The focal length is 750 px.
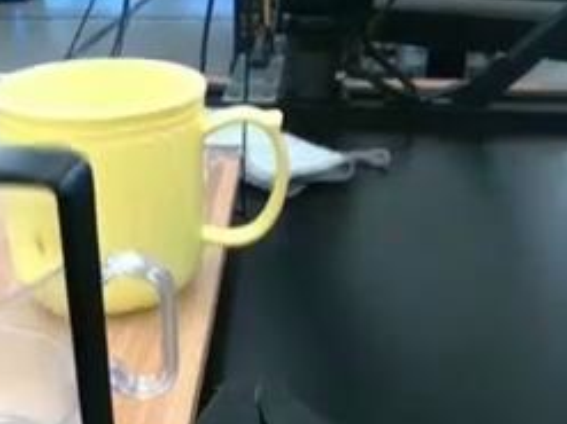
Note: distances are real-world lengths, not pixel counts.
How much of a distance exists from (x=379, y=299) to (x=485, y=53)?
0.63 m

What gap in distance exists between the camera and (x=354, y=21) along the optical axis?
2.273ft

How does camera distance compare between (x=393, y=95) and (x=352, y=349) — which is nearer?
(x=352, y=349)

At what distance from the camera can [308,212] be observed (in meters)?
0.52

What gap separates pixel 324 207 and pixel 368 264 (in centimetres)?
8.8

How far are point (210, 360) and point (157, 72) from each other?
0.446 ft

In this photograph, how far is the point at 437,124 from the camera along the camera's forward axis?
2.304ft

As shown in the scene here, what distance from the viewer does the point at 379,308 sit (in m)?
0.41

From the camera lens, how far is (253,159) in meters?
0.58

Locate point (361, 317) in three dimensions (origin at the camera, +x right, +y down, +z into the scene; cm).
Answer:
(4.0, 5.6, 39.6)

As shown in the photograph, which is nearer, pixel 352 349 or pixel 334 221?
pixel 352 349

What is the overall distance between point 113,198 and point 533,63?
1.730 feet

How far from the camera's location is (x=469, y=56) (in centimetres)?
98.7

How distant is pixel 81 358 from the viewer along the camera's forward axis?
0.10 m

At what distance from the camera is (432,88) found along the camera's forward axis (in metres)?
0.76

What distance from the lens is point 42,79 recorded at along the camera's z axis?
1.040 feet

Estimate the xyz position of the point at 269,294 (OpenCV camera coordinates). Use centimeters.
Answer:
(-0.8, 4.6, 41.3)

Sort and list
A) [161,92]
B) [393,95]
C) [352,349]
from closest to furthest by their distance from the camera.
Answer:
[161,92] → [352,349] → [393,95]

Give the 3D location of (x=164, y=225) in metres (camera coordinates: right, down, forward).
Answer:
(-0.048, 0.006, 0.297)

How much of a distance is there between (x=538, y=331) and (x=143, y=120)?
0.23m

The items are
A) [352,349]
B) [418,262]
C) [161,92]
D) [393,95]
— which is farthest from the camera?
[393,95]

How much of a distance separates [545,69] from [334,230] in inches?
20.38
